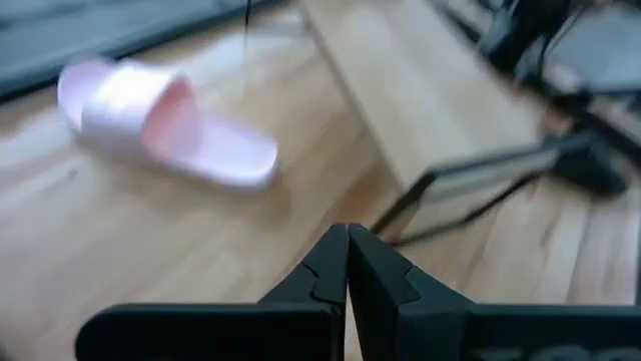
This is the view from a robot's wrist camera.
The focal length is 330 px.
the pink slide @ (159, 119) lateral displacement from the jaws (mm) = left: 186
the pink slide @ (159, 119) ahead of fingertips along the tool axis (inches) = 10
